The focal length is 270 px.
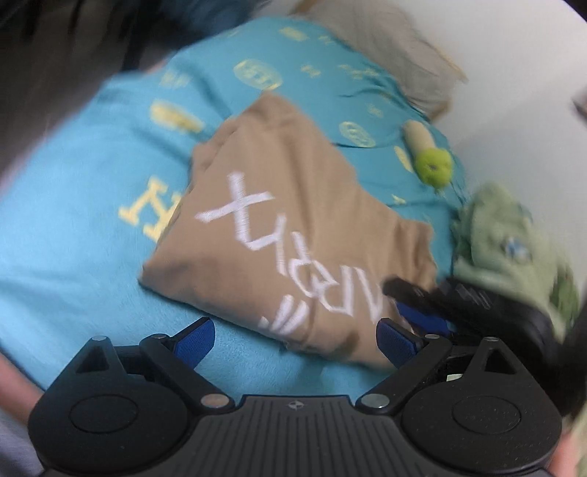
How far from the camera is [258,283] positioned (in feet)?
0.520

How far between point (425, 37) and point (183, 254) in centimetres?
139.0

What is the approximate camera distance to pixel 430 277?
0.953 feet

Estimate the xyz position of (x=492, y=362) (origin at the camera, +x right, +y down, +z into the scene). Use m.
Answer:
(0.070, 0.039, 0.074)

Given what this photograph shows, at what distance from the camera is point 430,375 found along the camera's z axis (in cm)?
7.2

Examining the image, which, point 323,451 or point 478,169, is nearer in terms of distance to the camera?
point 323,451

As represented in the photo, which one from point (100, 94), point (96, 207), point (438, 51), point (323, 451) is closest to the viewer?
point (323, 451)

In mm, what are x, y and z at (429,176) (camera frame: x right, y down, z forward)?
(320, -192, 594)

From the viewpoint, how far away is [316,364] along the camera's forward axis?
0.213 meters

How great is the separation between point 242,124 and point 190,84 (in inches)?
5.70

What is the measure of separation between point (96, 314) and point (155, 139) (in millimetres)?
156

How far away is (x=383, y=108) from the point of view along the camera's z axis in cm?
66.6

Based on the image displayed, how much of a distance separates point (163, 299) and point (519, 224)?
0.637 meters

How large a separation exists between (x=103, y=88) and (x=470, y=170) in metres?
1.467

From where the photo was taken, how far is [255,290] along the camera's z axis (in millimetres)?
157

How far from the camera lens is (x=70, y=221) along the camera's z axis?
146mm

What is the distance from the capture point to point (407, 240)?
295 millimetres

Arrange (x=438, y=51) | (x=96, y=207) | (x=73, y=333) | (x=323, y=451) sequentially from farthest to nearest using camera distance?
(x=438, y=51) → (x=96, y=207) → (x=73, y=333) → (x=323, y=451)

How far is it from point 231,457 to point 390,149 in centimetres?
62.2

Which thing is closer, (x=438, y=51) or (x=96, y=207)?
(x=96, y=207)

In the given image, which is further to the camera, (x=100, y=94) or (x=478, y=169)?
(x=478, y=169)

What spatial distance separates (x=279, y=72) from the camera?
0.416m

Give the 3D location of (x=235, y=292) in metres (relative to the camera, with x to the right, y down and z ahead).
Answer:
(-0.036, 0.022, 0.155)
